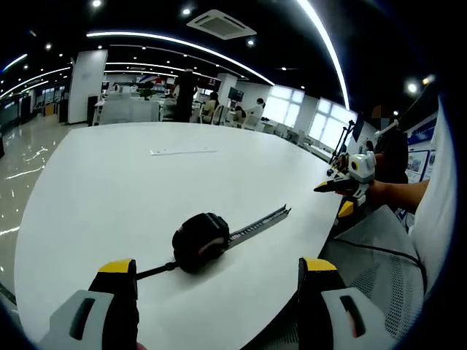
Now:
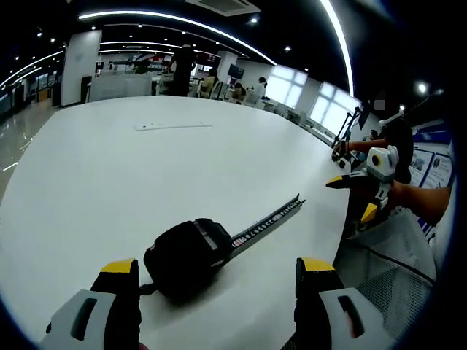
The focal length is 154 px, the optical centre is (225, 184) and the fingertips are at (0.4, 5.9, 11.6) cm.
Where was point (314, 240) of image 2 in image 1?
[298, 239]
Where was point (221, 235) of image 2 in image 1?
[222, 223]
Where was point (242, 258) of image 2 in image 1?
[238, 248]
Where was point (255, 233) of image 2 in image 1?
[248, 231]
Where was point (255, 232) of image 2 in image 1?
[248, 230]
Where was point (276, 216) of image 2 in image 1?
[266, 220]
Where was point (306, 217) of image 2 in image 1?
[292, 222]
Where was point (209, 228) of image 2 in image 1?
[215, 219]
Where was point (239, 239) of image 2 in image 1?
[236, 235]
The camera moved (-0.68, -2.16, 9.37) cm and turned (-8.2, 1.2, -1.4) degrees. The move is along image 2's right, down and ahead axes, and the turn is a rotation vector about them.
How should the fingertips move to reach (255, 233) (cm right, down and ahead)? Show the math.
Same point in image 1: (248, 231)
Lens distortion: small
Without the rotation = (248, 231) rotated by (8.2, -1.2, 1.4) degrees = (243, 208)
Shift in y = 208 − 233 = -25 px
Pixels from centre = 208 − 184 = 24 px
Depth = (focal length × move down − pixels from centre × move ahead) / shift = (154 × (-2.16) − 24 × 9.37) / (-25) = (-332.64 − 224.88) / (-25) = -557.52 / (-25) = 22.3 cm
Right of the camera ≈ 4.5 cm
Down from the camera ≈ 7.4 cm
Offset = (right, down, depth) − fingertips = (4.5, 7.4, 22.3) − (0.4, 5.9, 11.6) = (4.1, 1.5, 10.7) cm
If I closed now, would that point be between the fingertips? no
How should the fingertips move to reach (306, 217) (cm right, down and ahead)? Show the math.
Same point in image 1: (292, 222)
Lens distortion: too large to triangulate
Depth by eye ≈ 30.9 cm
Right of the camera ≈ 18.3 cm
Down from the camera ≈ 7.4 cm
Offset = (right, down, depth) − fingertips = (18.3, 7.4, 30.9) − (0.4, 5.9, 11.6) = (17.9, 1.5, 19.3) cm
If I closed now, would that point be between the fingertips? no
